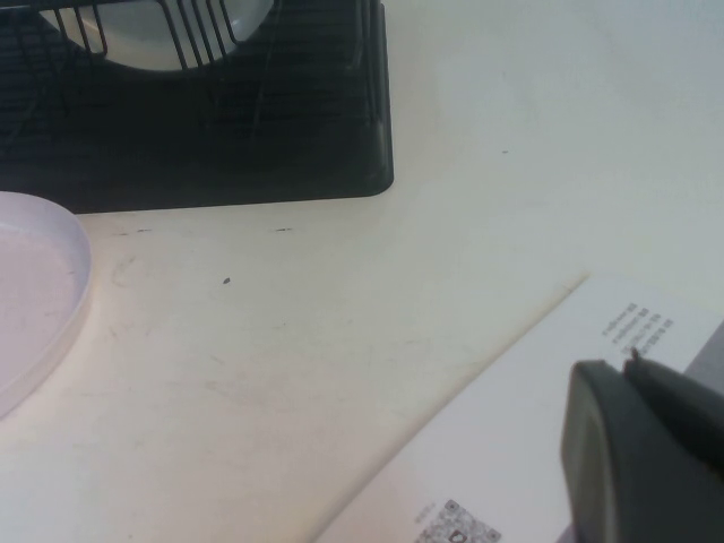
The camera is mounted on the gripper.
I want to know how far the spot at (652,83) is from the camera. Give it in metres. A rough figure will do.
0.46 metres.
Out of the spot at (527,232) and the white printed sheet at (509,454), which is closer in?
The white printed sheet at (509,454).
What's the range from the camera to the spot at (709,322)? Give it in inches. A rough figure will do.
12 inches.
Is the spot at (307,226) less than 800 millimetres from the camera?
Yes.
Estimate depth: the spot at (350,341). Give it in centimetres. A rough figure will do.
31 centimetres.
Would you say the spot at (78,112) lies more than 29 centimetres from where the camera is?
Yes.
